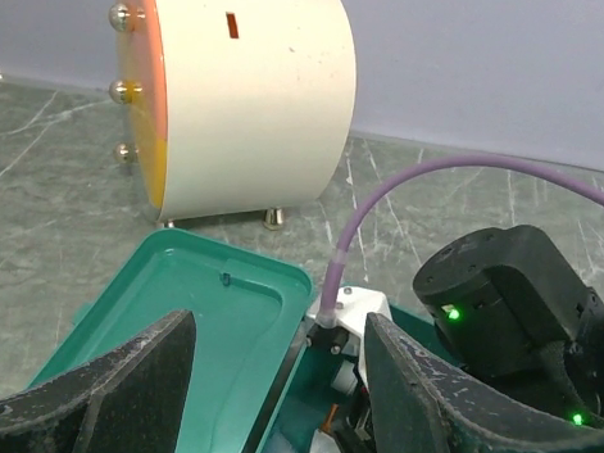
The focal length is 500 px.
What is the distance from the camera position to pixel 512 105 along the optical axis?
0.75m

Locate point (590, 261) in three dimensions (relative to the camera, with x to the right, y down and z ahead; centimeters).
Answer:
(40.4, 4.9, 69.8)

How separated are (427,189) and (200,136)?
0.40m

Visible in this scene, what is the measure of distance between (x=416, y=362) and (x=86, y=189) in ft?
1.76

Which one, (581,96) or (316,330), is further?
(581,96)

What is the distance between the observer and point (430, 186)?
71.3 cm

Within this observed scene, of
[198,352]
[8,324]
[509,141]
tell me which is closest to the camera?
[198,352]

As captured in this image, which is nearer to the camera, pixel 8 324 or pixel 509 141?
pixel 8 324

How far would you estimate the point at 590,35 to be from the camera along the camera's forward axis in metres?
0.67

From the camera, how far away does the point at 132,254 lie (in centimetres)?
42.2

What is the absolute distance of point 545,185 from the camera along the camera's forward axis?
2.579ft

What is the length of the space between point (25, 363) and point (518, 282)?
405mm

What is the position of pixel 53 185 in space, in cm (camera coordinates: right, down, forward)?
(-27.5, -4.5, 55.5)

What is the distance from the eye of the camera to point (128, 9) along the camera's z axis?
41.9cm

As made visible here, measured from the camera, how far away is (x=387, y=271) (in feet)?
1.95

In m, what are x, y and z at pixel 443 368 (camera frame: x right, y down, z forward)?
(0.027, 0.028, 0.096)

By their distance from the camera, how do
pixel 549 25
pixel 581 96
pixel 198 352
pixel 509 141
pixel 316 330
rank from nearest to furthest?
pixel 316 330 → pixel 198 352 → pixel 549 25 → pixel 581 96 → pixel 509 141

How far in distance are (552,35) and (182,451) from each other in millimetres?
659

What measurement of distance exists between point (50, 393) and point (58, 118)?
61.5 centimetres

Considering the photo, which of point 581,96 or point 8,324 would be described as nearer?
point 8,324

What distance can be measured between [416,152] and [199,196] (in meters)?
0.41

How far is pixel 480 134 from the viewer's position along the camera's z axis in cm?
79.2

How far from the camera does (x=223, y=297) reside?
16.54 inches
